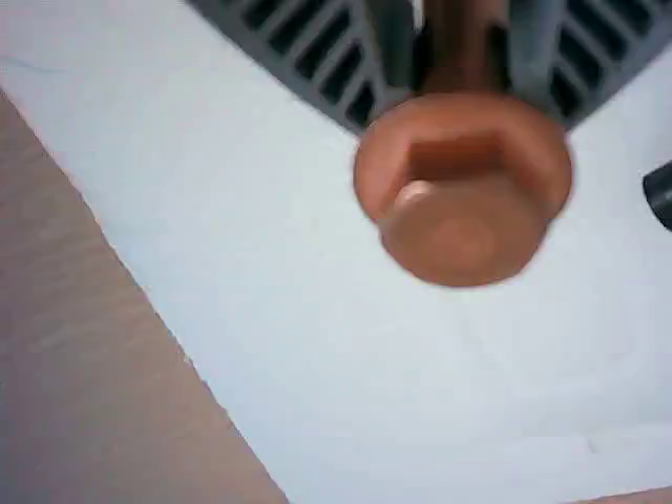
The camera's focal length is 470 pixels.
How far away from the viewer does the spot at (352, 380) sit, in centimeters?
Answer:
The depth is 26.7 cm.
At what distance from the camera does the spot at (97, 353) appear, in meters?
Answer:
0.239 m.
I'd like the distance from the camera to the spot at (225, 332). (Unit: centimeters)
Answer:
The depth is 26.1 cm.
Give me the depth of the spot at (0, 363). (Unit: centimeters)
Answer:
The camera is 22.5 cm from the spot at (0, 363).
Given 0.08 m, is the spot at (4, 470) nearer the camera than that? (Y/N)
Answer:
N.
